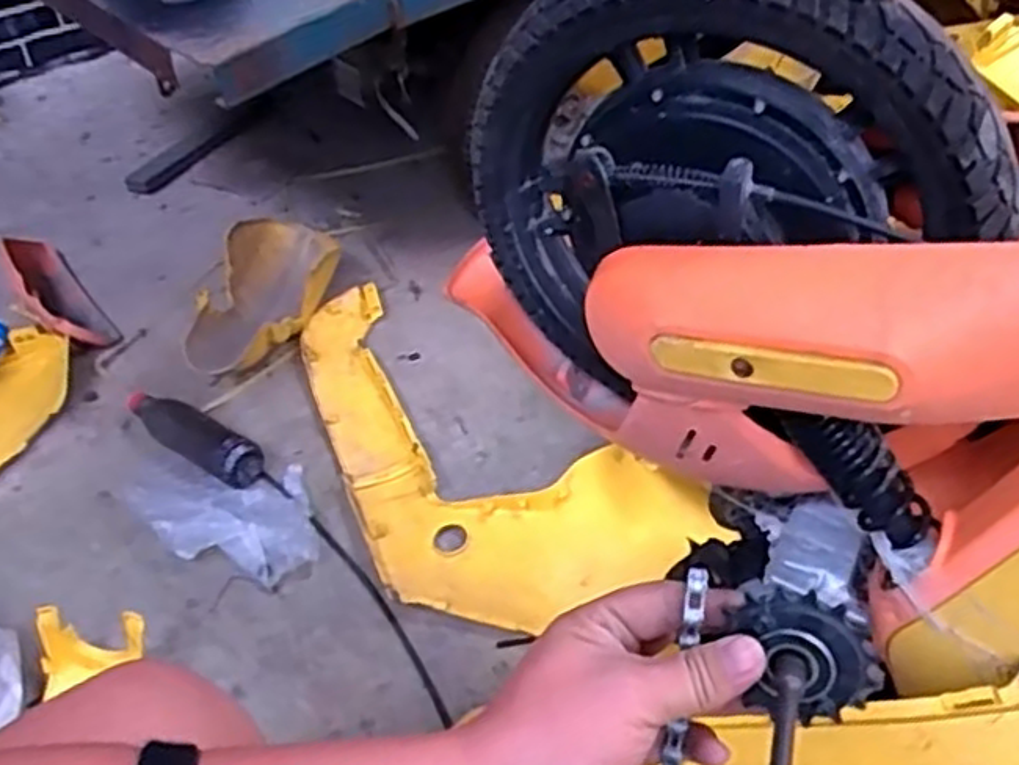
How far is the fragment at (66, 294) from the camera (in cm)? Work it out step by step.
Opposite edges: (8, 236), (92, 347)
Physical size ~ 22.5 cm
Apparent size = sqrt((92 - 8)**2 + (347 - 236)**2) = 139 px
Focal length ~ 920 px
Depth = focal length * physical size / apparent size = 920 * 22.5 / 139 = 148.9 cm
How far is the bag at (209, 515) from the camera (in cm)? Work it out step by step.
Opposite edges: (125, 500), (311, 513)
Physical size ~ 23.8 cm
Apparent size = sqrt((311 - 125)**2 + (513 - 500)**2) = 186 px
Depth = focal length * physical size / apparent size = 920 * 23.8 / 186 = 117.7 cm
